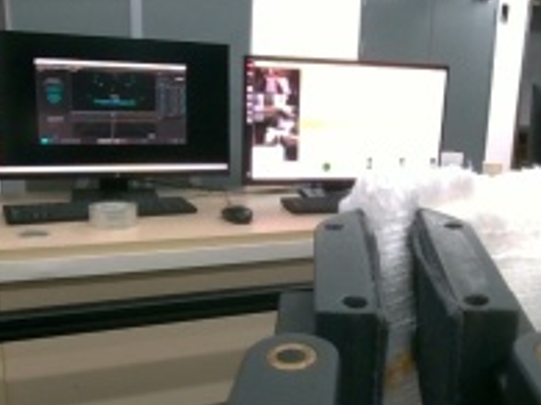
> How much is the distance from point (31, 42) to point (525, 1)?
(a) 9.77 m
(b) 4.76 m
(c) 2.32 m
b
> Which one is deeper in the image, point (325, 165) or point (525, 1)?
(a) point (325, 165)
(b) point (525, 1)
b
> Which is the closer of the two, point (62, 184) or point (350, 276)?
(a) point (62, 184)
(b) point (350, 276)
b
> For this image, determine the depth of point (31, 42).
(a) 1.51 m
(b) 2.63 m
(c) 0.87 m
a
> Any idea how far point (62, 184) is from point (51, 231)?
(a) 1.44 m
(b) 0.37 m
(c) 0.58 m
(d) 0.91 m
b
